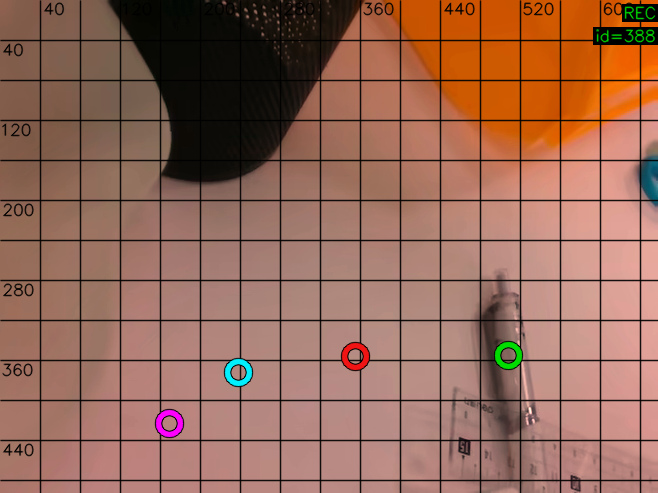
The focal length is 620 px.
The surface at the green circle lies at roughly 236 mm from the camera.
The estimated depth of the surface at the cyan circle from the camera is 205 mm.
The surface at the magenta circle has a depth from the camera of 191 mm.
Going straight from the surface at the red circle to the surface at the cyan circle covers 43 mm.
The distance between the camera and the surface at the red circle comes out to 223 mm.
